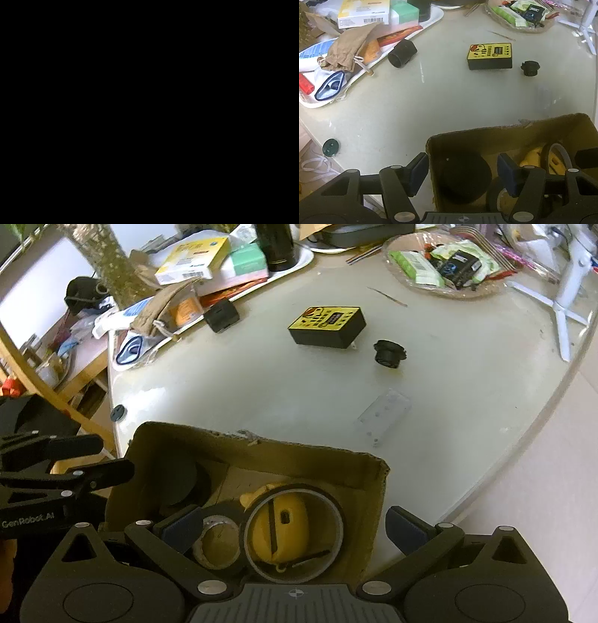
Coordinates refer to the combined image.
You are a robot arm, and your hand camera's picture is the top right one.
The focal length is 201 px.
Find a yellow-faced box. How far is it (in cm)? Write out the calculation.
Position in the image: (489, 56)
Opposite edges: (467, 57), (512, 55)
Size in the image = sqrt((512 - 467)**2 + (57 - 55)**2) = 45 px
Physical size ~ 8.7 cm
Distance = focal length * physical size / size in the image = 201 * 8.7 / 45 = 38.9 cm
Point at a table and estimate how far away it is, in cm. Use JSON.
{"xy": [411, 107], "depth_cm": 33.1}
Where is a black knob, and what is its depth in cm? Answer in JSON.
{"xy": [530, 68], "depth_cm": 38.5}
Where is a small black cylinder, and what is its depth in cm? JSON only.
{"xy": [402, 54], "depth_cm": 35.9}
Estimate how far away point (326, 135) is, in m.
0.276
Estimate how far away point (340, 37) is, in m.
0.310
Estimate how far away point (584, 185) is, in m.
0.080
